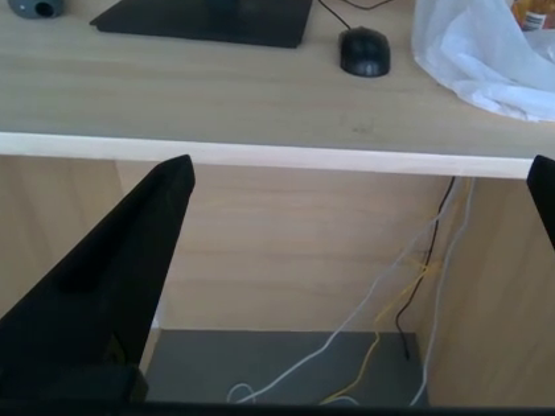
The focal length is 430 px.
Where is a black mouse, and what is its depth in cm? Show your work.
Location: (364, 44)
Endpoints: (340, 52), (389, 52)
Size in the image = 389 − 340 = 49 px
Actual size ≈ 4.7 cm
Distance from the camera = focal length × actual size ÷ size in the image = 430 × 4.7 ÷ 49 = 41.2 cm
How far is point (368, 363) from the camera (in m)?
1.11
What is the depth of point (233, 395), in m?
1.05
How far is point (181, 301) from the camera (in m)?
1.11
